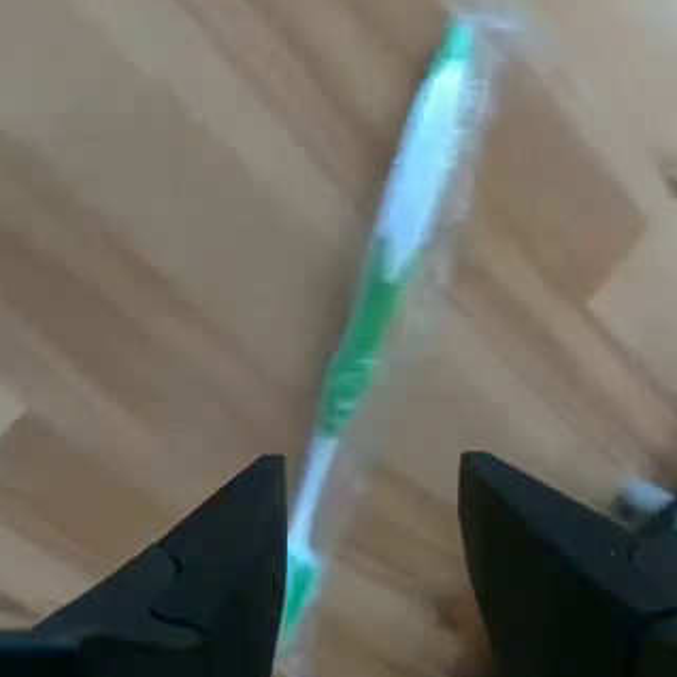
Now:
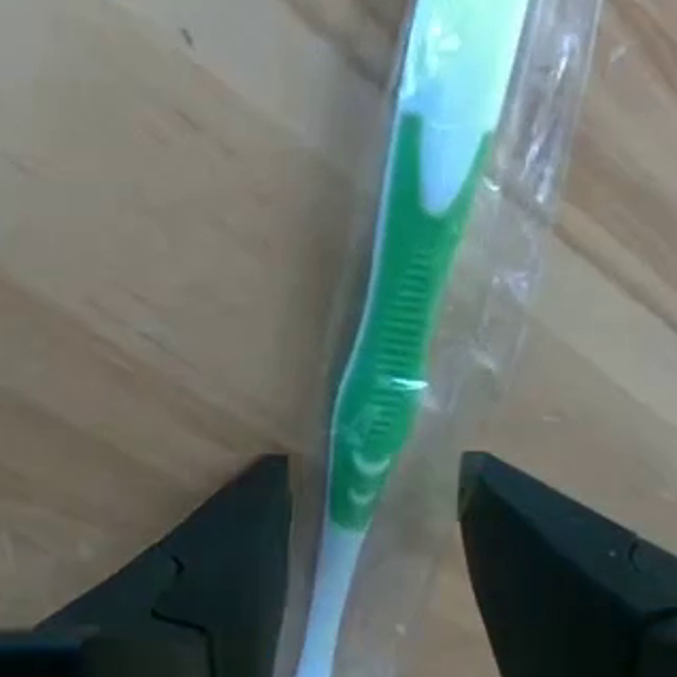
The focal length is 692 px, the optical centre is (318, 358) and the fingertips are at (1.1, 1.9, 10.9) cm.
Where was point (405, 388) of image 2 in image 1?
[367, 363]
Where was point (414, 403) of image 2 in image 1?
[370, 371]
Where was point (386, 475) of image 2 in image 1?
[351, 410]
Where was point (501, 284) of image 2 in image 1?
[413, 316]
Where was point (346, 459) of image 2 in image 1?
[331, 398]
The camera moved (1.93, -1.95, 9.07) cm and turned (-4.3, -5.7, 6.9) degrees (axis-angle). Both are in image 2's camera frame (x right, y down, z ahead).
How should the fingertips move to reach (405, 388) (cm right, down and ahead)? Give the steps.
Match in image 1: (367, 363)
Lens distortion: small
Without the rotation = (367, 363) rotated by (4.3, 5.7, -6.9) degrees = (434, 301)
Parallax in y = 301 − 388 = -87 px
Pixels from centre = 301 − 358 = -57 px
Depth = (focal length × move down − pixels from centre × move ahead) ÷ parallax = (692 × (-1.95) − (-57) × 9.07) ÷ (-87) = (-1349.4 − (-516.99)) ÷ (-87) = -832.41 ÷ (-87) = 9.6 cm
Right of the camera = (x − centre x) × depth ÷ focal length = (405 − 318) × 9.6 ÷ 692 = 1.2 cm
Down from the camera = (y − centre y) × depth ÷ focal length = (388 − 358) × 9.6 ÷ 692 = 0.4 cm
Offset = (right, down, depth) − fingertips = (1.2, 0.4, 9.6) − (1.1, 1.9, 10.9) = (0.1, -1.5, -1.3) cm
Between the fingers? no
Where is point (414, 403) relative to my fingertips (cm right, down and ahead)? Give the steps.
Match in image 1: (370, 371)
Lens distortion: small
Without the rotation = (370, 371) rotated by (4.3, 5.7, -6.9) degrees = (438, 308)
Parallax in y = 308 − 403 = -95 px
Pixels from centre = 308 − 358 = -50 px
Depth = (focal length × move down − pixels from centre × move ahead) ÷ parallax = (692 × (-1.95) − (-50) × 9.07) ÷ (-95) = (-1349.4 − (-453.5)) ÷ (-95) = -895.9 ÷ (-95) = 9.4 cm
Right of the camera = (x − centre x) × depth ÷ focal length = (414 − 318) × 9.4 ÷ 692 = 1.3 cm
Down from the camera = (y − centre y) × depth ÷ focal length = (403 − 358) × 9.4 ÷ 692 = 0.6 cm
Offset = (right, down, depth) − fingertips = (1.3, 0.6, 9.4) − (1.1, 1.9, 10.9) = (0.2, -1.3, -1.5) cm
Between the fingers? maybe
